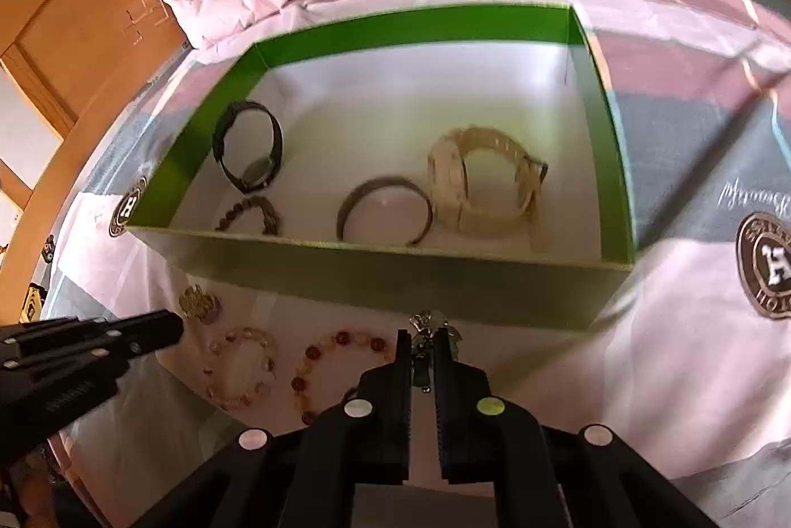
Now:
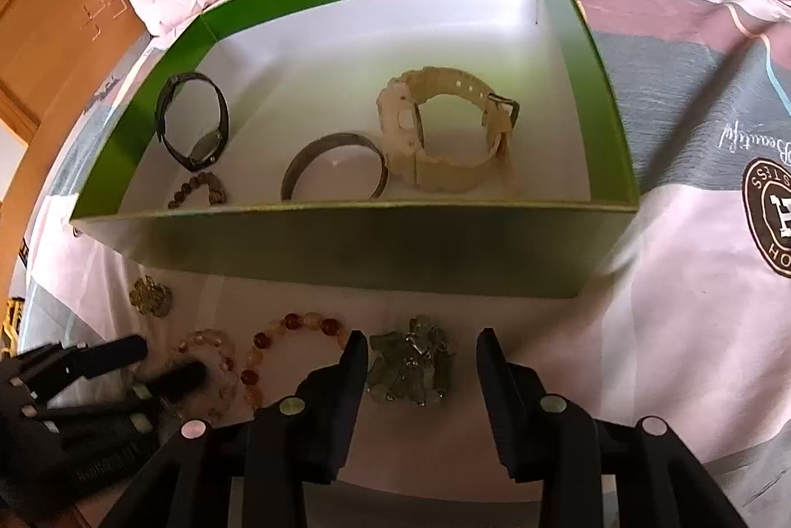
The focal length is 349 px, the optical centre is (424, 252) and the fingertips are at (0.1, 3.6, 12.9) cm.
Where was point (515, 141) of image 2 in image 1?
[542, 197]
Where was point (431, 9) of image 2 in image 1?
[472, 61]
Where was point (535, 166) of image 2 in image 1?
[557, 219]
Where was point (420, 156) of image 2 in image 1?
[465, 208]
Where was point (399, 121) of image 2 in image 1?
[450, 176]
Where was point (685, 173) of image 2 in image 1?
[685, 228]
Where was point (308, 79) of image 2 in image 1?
[358, 117]
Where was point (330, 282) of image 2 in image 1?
[381, 307]
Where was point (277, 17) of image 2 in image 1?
[329, 55]
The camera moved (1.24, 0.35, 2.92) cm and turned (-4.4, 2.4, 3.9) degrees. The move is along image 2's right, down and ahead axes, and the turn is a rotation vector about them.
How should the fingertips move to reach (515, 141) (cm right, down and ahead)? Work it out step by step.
In image 1: (542, 197)
Lens distortion: too large to triangulate
Depth ≈ 16.7 cm
Right of the camera ≈ 4.6 cm
Down from the camera ≈ -5.6 cm
Offset = (right, down, depth) - fingertips = (4.6, -5.6, 16.7) - (0.1, 3.6, 12.9) = (4.5, -9.2, 3.8) cm
Between the fingers? no
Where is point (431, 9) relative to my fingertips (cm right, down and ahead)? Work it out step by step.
In image 1: (472, 61)
Lens distortion: too large to triangulate
Depth ≈ 20.5 cm
Right of the camera ≈ 0.5 cm
Down from the camera ≈ -17.3 cm
Offset = (right, down, depth) - fingertips = (0.5, -17.3, 20.5) - (0.1, 3.6, 12.9) = (0.4, -20.9, 7.6) cm
Between the fingers? no
